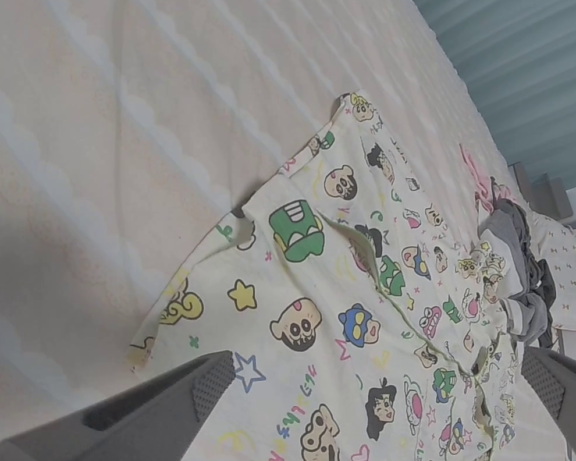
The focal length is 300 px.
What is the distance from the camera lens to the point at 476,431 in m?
0.339

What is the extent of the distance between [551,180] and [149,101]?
2.292m

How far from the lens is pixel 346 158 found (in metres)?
0.333

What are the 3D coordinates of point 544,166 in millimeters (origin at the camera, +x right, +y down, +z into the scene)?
(1631, -406, 1461)

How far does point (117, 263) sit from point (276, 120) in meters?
0.187

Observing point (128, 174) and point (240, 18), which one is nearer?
point (128, 174)

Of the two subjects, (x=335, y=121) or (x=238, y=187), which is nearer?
(x=238, y=187)

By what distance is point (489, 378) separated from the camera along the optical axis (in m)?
0.420

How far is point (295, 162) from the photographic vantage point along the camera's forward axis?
280 millimetres

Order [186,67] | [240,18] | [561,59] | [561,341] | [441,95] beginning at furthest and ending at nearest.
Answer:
[561,341] → [561,59] → [441,95] → [240,18] → [186,67]

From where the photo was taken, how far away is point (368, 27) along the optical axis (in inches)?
19.75

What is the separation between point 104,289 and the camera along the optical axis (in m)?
0.163

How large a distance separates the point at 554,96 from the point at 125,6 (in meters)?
1.822

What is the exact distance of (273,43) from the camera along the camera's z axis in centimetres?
30.9

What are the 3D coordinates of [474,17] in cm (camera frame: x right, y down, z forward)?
(78.9, -98.2, 99.1)

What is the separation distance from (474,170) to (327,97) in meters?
0.586

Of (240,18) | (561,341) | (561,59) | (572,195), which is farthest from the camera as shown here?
(572,195)

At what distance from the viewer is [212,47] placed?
0.254 meters

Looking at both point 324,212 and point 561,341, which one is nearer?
point 324,212

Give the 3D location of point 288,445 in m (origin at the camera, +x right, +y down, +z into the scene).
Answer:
(-0.008, 0.150, 0.192)

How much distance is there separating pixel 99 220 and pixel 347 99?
1.029ft

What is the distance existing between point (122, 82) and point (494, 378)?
0.654 metres

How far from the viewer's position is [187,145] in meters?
0.220
